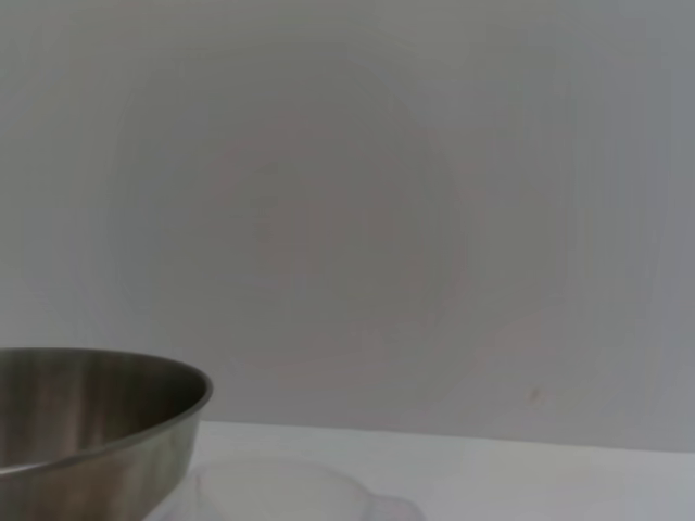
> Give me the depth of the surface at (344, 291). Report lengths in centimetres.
Maybe 51 cm.
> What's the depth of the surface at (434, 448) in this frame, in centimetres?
It's roughly 49 cm from the lens.
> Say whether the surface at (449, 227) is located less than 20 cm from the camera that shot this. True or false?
False.
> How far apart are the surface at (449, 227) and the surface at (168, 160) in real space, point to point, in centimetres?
22 cm
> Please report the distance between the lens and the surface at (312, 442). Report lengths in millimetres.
It's 501 mm away.
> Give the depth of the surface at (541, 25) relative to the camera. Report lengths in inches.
Its depth is about 19 in.
